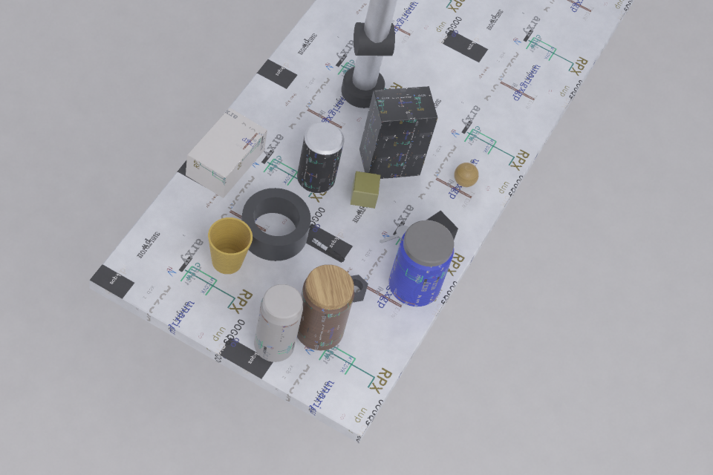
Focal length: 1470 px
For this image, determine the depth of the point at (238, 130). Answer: The camera is 8.1 ft from the point at (238, 130).
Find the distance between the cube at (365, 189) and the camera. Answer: Looks like 8.1 ft.
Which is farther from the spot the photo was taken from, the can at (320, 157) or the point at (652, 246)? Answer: The point at (652, 246) is deeper.
